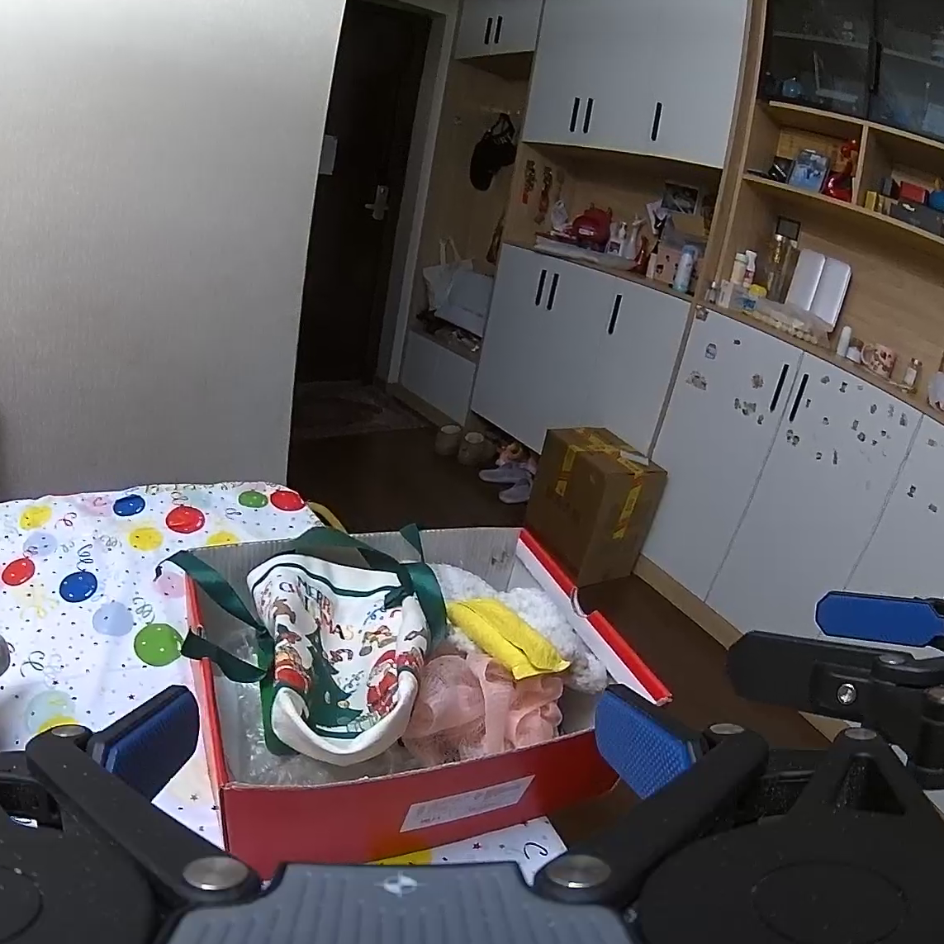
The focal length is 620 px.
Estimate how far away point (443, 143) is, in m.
2.518
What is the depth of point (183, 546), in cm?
58.5
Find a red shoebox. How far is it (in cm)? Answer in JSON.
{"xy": [405, 807], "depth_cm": 30.3}
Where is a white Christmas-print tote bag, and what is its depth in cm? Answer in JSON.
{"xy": [339, 646], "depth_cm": 38.9}
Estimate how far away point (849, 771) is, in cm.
7.1
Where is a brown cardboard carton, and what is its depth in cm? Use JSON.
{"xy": [595, 505], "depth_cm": 177.9}
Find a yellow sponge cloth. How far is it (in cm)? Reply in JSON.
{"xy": [508, 642], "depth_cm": 36.0}
